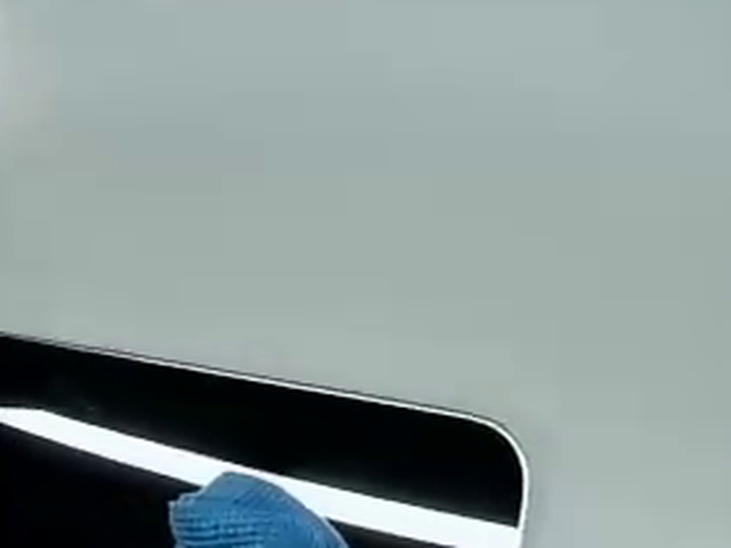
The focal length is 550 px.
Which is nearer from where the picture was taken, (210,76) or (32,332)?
(32,332)

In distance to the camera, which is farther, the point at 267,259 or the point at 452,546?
the point at 267,259

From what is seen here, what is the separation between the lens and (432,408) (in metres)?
0.15

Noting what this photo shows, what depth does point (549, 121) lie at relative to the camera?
219 millimetres

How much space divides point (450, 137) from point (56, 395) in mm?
173

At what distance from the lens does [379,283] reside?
0.17 meters

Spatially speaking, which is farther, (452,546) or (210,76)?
(210,76)

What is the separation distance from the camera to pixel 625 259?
0.583ft

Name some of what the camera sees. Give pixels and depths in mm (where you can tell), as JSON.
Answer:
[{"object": "round white table", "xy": [432, 121], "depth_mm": 220}, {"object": "dark rectangular mirror", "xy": [40, 502]}]

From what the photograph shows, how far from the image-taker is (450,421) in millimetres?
144

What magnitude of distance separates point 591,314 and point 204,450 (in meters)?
0.12

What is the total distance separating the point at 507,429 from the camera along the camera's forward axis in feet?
0.47

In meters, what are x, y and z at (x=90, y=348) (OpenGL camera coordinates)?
(-0.090, -0.022, -0.164)

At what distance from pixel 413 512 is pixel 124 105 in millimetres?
229

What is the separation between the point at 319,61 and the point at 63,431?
198 millimetres

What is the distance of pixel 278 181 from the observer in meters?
0.20

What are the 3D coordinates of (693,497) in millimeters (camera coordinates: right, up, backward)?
(99, -56, -131)

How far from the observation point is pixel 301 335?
6.48 inches
